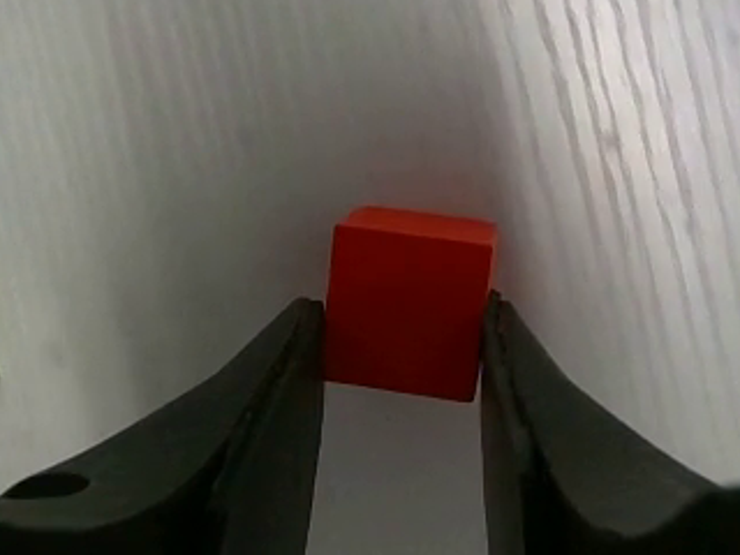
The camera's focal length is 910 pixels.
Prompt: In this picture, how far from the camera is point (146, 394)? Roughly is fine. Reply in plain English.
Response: That's 173 mm.

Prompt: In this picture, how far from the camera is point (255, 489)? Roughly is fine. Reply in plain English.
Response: That's 92 mm.

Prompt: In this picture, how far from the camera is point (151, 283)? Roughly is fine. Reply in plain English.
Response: That's 169 mm.

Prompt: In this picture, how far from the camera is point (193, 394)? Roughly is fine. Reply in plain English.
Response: That's 105 mm.

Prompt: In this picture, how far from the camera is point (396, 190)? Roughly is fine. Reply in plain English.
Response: That's 160 mm.

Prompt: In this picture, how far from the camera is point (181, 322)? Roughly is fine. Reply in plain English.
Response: That's 169 mm.

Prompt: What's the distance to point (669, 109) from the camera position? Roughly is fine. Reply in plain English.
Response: The camera is 152 mm from point (669, 109).

